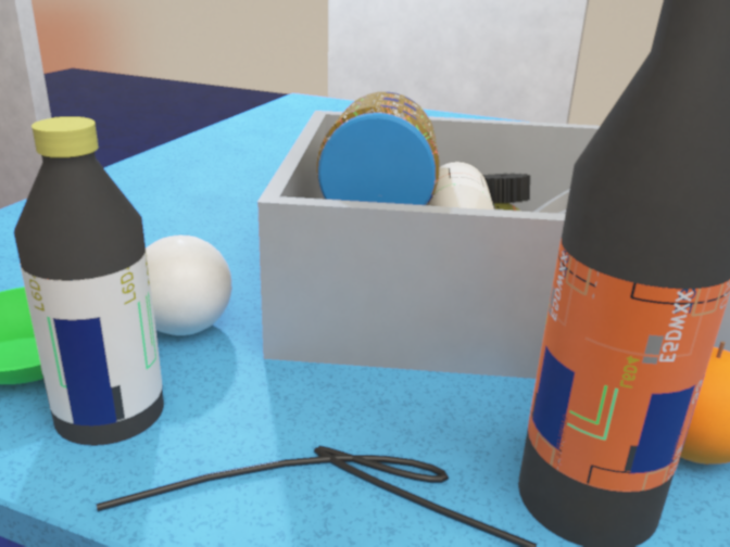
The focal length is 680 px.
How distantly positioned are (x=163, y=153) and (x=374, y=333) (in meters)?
0.574

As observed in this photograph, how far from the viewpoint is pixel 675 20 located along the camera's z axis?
262 mm

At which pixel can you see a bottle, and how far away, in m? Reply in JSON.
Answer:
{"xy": [88, 291], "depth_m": 0.360}

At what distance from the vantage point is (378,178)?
18.62 inches

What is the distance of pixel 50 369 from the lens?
0.385 m

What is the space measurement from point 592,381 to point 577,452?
4.1 cm

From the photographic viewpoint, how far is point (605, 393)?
309 mm

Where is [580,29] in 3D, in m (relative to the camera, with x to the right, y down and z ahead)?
(0.561, -0.635, 1.776)

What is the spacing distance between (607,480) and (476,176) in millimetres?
285

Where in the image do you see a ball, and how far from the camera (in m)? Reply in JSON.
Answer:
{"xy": [187, 284], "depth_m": 0.475}

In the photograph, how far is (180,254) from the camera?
48.0 cm

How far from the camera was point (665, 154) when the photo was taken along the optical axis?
0.873 feet

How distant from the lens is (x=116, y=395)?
0.393 m

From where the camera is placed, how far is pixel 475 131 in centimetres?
65.6

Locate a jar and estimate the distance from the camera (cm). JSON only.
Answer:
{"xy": [380, 153], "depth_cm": 46.7}

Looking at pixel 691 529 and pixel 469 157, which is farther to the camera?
pixel 469 157

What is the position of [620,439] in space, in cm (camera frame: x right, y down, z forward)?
(11.8, 7.7, 31.6)

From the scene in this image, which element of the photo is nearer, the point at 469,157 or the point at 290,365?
the point at 290,365

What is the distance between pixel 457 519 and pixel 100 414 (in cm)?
21.0

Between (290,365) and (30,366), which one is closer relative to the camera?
(30,366)
